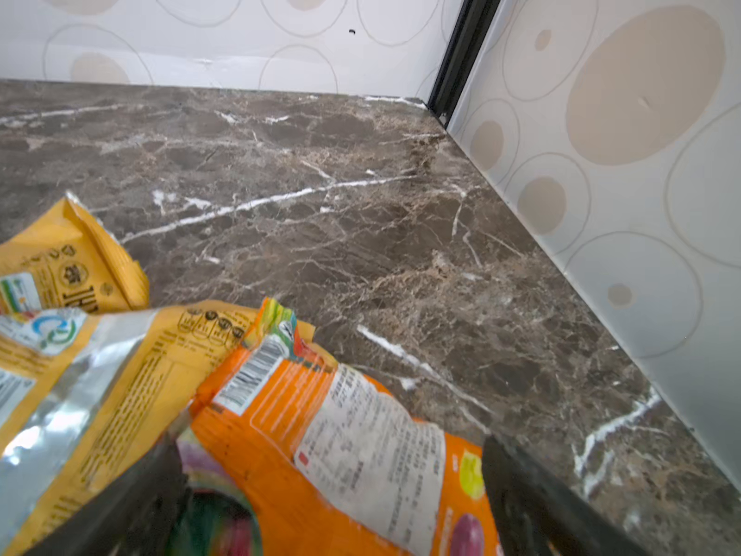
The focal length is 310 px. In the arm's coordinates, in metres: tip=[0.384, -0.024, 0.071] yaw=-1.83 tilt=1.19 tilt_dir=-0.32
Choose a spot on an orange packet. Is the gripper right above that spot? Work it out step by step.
Orange packet: at (323, 433)
Going straight down, the gripper lands at: (327, 467)
Error right in the image ≈ -0.002 m
Error up in the image ≈ 0.010 m
Image right, in the arm's axes = (cos(yaw), sin(yaw)) = (cos(-1.83), sin(-1.83)) = (-0.256, -0.967)
Image up, in the arm's axes = (-sin(yaw), cos(yaw)) = (0.967, -0.256)
Move = error right · image right + error up · image up = -0.002 · (-0.256, -0.967) + 0.010 · (0.967, -0.256) = (0.010, -0.001) m
New position = tip + move = (0.384, -0.024) + (0.010, -0.001) = (0.394, -0.025) m
Length of the move = √(0.010² + (-0.001)²) = 0.010 m
Lined up (within 0.02 m)? 0.010 < 0.02, so yes
